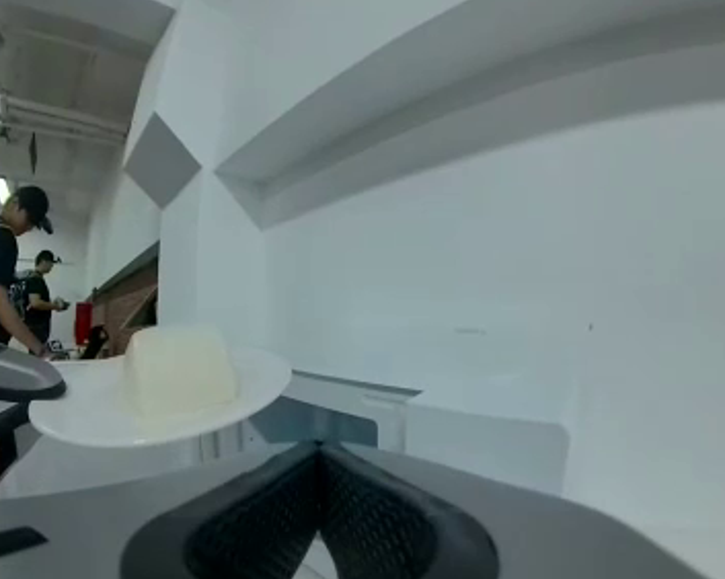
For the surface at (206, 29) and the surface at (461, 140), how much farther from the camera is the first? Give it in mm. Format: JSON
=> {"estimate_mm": 238}
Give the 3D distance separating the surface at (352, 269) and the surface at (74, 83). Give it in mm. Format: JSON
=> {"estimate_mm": 3084}
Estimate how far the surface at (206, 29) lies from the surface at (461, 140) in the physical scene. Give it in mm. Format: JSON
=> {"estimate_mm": 898}
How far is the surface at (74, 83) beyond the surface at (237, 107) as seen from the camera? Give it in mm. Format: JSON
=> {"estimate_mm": 969}
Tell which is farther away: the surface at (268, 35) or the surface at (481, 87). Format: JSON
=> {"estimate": "surface at (268, 35)"}
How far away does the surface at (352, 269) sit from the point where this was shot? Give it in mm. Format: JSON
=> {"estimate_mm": 632}
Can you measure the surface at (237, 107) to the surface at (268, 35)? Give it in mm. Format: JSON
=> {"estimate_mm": 202}
